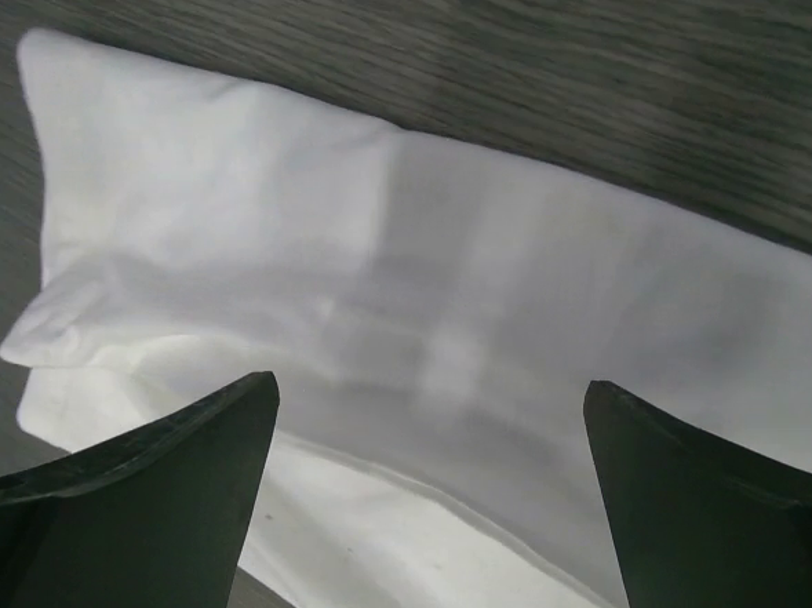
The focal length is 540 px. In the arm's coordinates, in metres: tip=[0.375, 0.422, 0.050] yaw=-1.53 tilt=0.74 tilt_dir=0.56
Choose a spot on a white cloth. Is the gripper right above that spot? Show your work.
White cloth: pixel (433, 291)
Where the gripper would land: (466, 360)
Gap right in the image ≈ -0.011 m
Gap up in the image ≈ 0.021 m
Image right, in the arm's axes = (cos(yaw), sin(yaw)) = (cos(-1.53), sin(-1.53)) = (0.041, -0.999)
Image up, in the arm's axes = (-sin(yaw), cos(yaw)) = (0.999, 0.041)
Move = gap right * image right + gap up * image up = -0.011 * (0.041, -0.999) + 0.021 * (0.999, 0.041) = (0.021, 0.012) m
Target = tip + move = (0.375, 0.422) + (0.021, 0.012) = (0.396, 0.434) m
Distance to move = sqrt(0.021^2 + 0.012^2) = 0.024 m
Lined up (within 0.02 m)? 0.024 >= 0.02, so no
